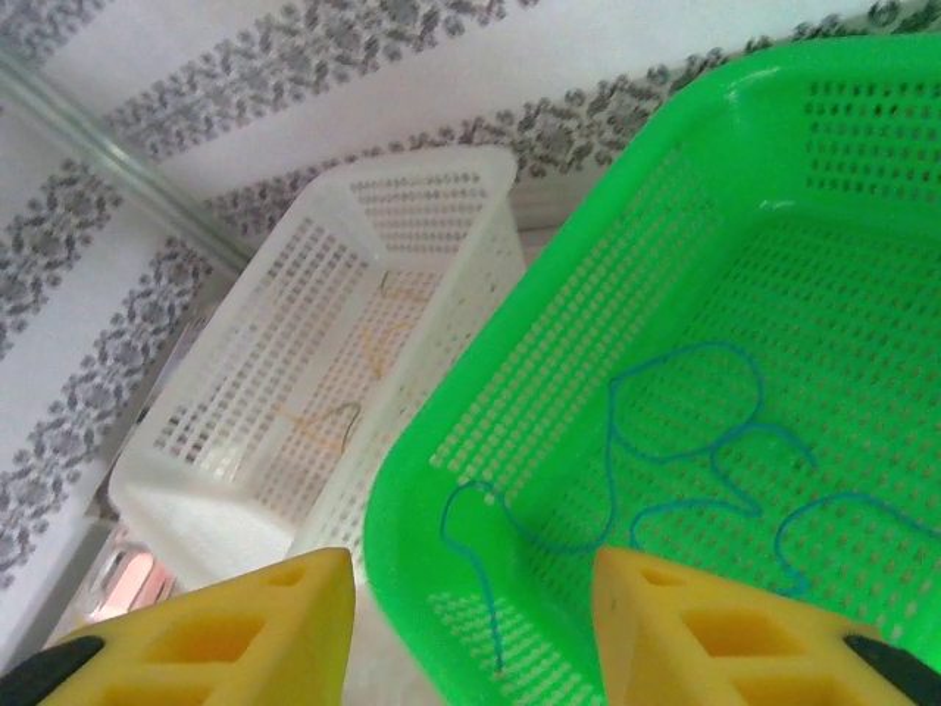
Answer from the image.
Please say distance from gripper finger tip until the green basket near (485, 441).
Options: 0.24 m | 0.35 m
0.24 m
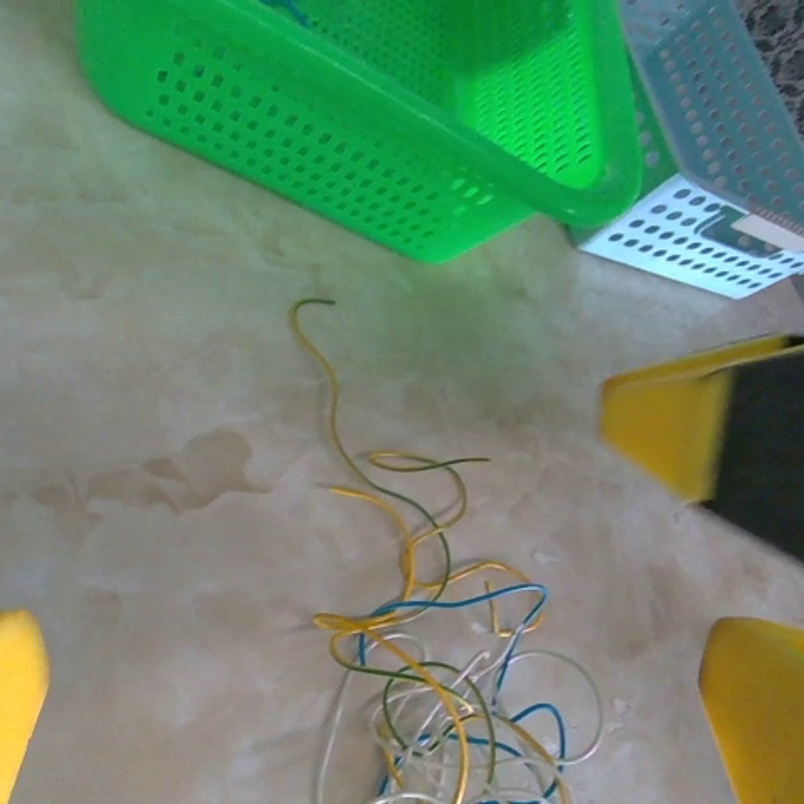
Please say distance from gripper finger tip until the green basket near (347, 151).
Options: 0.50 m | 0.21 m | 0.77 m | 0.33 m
0.21 m
